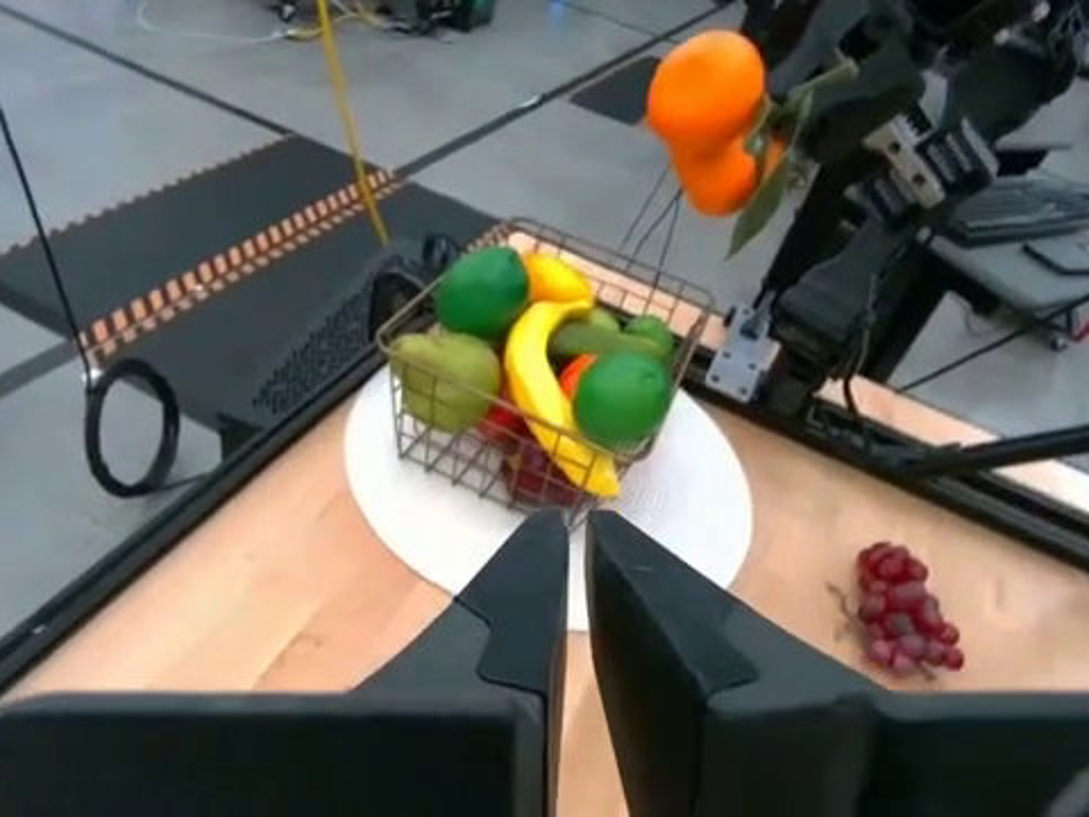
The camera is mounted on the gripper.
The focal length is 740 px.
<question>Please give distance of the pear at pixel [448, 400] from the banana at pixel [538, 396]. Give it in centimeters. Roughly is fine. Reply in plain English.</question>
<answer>distance from the pear at pixel [448, 400] to the banana at pixel [538, 396] is roughly 7 cm</answer>
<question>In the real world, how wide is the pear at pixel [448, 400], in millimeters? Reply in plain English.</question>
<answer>The physical width of the pear at pixel [448, 400] comes out to 76 mm.</answer>
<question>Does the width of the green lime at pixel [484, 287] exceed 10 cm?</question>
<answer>No</answer>
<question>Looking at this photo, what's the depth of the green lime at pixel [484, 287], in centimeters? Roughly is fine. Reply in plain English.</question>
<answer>Looking through the camera, the green lime at pixel [484, 287] is about 59 cm away.</answer>
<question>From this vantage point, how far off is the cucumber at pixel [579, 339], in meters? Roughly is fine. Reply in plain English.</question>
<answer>Along the camera's viewing axis, the cucumber at pixel [579, 339] is 0.64 m out.</answer>
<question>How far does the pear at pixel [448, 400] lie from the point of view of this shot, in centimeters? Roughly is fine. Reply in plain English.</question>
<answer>From where the picture was taken, the pear at pixel [448, 400] is about 56 cm away.</answer>
